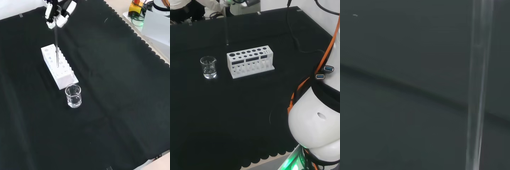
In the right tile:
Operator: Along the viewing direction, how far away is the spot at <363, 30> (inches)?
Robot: About 27.5 inches.
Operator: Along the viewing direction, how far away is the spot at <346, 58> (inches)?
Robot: About 25.4 inches.
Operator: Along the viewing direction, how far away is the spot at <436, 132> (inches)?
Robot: About 21.4 inches.
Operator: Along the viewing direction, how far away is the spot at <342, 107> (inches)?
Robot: About 22.4 inches.
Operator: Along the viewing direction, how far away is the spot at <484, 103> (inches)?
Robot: About 22.5 inches.
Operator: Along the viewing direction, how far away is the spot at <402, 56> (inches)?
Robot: About 25.8 inches.
